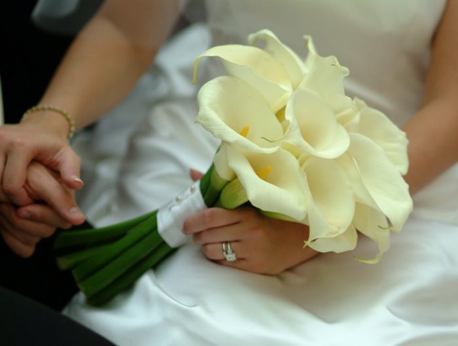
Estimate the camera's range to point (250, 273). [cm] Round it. 103 cm
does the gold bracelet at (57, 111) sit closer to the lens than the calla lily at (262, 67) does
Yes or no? no
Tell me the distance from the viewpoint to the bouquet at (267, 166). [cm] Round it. 93 cm
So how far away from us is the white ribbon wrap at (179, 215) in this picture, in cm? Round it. 104 cm
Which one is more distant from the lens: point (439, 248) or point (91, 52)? point (91, 52)
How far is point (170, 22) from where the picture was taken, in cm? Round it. 128 cm
